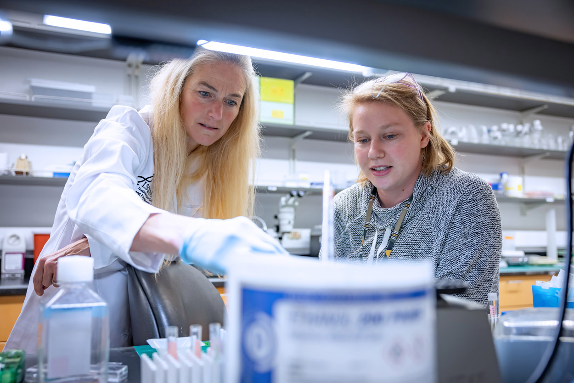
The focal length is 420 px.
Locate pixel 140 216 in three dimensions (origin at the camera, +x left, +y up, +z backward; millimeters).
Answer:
(192, -33, -551)

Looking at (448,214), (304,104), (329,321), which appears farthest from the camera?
(304,104)

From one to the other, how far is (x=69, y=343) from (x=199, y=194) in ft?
2.62

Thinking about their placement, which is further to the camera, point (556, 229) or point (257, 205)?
point (556, 229)

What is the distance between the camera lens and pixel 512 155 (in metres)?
3.99

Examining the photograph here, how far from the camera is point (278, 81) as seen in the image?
9.55 ft

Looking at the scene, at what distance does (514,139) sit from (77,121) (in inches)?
139

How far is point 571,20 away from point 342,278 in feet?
1.16

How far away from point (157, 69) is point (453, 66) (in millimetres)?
1126

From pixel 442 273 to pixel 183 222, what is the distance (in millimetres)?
796

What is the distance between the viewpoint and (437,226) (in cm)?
123

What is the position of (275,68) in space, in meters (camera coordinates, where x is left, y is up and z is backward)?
(0.08, 0.87, -2.98)

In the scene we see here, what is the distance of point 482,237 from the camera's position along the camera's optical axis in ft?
3.74

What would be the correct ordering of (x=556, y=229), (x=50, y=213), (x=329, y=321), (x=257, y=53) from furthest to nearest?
(x=556, y=229), (x=50, y=213), (x=257, y=53), (x=329, y=321)

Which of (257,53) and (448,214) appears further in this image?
(448,214)

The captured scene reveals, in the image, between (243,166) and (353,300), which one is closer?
(353,300)

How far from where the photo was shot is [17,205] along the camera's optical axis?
103 inches

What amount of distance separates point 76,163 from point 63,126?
1938 millimetres

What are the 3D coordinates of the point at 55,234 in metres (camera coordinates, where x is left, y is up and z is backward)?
(0.60, -0.11, -1.09)

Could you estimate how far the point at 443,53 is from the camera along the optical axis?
398 mm

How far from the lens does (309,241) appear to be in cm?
309

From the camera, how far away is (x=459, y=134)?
3484mm

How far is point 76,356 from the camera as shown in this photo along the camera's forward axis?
505 mm
